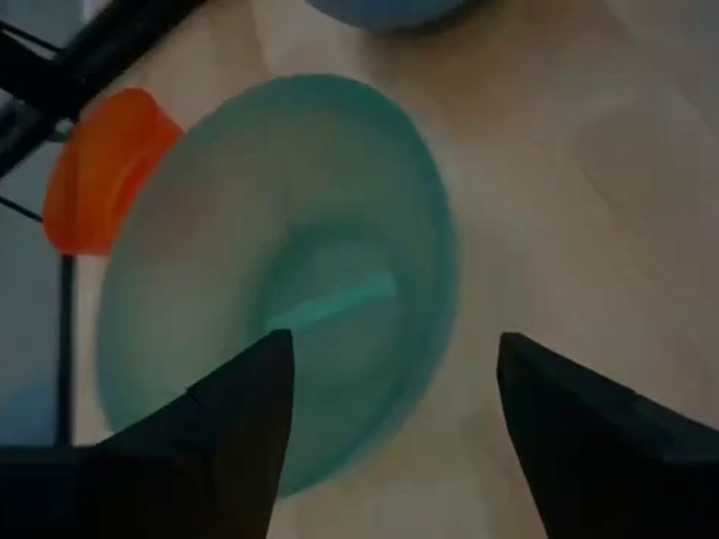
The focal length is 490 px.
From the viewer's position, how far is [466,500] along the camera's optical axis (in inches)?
7.19

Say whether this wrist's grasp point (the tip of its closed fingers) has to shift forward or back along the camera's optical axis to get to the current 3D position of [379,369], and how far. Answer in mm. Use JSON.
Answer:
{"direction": "forward", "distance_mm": 102}

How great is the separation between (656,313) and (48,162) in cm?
51.6

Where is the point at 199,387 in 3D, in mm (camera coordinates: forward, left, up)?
(78, 26, -19)

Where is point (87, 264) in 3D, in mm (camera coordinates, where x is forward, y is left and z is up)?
(367, 209, 4)

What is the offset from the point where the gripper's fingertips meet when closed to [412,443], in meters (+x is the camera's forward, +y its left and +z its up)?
(0.090, -0.015, -0.052)

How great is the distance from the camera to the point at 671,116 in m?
0.188

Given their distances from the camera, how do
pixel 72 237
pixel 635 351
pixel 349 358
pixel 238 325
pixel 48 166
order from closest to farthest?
pixel 635 351
pixel 349 358
pixel 238 325
pixel 72 237
pixel 48 166

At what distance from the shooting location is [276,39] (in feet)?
1.076

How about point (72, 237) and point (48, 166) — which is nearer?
point (72, 237)

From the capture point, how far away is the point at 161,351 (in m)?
0.225

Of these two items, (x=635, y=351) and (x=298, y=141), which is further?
(x=298, y=141)

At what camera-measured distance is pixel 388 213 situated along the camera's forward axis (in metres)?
0.222

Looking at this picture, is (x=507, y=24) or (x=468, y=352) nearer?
(x=468, y=352)

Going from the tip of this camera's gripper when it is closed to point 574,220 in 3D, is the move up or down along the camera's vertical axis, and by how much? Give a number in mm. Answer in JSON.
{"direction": "up", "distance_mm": 38}

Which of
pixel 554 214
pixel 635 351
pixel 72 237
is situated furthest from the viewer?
pixel 72 237

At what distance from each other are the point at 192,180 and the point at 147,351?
0.085 metres

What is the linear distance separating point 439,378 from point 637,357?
2.83 inches

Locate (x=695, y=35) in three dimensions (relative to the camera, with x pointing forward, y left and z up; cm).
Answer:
(19.3, -13.1, 9.1)

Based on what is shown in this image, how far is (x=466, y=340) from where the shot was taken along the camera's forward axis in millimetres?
201

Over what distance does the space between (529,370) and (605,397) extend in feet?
0.050

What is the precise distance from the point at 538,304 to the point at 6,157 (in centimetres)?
53.8

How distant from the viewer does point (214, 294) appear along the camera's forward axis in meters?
0.246

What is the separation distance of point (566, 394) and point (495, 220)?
142mm

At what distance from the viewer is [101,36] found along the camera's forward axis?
442mm

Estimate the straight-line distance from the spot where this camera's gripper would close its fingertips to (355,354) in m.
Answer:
0.113

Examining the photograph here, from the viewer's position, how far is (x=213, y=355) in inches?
9.32
